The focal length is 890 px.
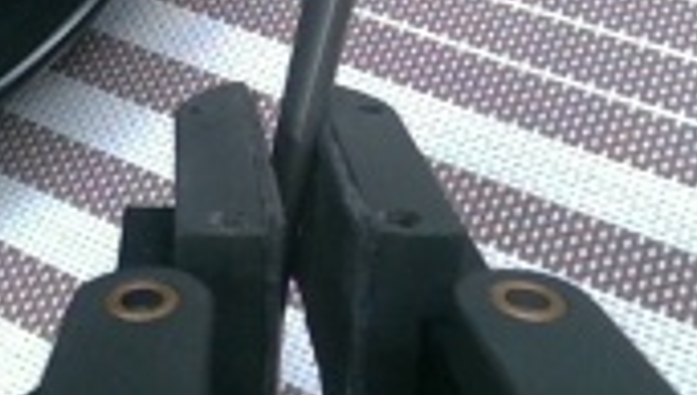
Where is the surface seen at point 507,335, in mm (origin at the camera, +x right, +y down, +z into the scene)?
(12, 10, 71)

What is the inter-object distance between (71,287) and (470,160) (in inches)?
2.80

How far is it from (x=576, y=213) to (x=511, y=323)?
0.085m

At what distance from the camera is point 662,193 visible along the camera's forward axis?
0.155 m

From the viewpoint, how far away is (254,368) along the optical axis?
0.080 meters

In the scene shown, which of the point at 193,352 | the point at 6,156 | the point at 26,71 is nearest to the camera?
the point at 193,352

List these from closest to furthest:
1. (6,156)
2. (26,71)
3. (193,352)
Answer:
(193,352)
(26,71)
(6,156)

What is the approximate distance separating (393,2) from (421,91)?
0.020m

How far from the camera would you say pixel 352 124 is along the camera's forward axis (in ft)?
0.311

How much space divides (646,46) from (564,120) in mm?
22

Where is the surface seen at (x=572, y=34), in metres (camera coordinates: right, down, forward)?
(0.040, -0.030, 0.167)

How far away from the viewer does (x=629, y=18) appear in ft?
0.553

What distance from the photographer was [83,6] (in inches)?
5.34

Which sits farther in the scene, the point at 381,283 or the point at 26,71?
the point at 26,71

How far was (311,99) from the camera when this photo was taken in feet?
0.292

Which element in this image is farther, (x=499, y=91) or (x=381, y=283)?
(x=499, y=91)

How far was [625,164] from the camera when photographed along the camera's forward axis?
157 millimetres

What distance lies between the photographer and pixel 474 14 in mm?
169

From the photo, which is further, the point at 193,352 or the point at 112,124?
the point at 112,124

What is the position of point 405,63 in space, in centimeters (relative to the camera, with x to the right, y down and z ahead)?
(1.0, -2.5, 16.4)

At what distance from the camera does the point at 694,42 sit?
6.57 inches

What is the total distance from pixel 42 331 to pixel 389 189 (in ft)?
0.274

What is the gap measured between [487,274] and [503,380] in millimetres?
14
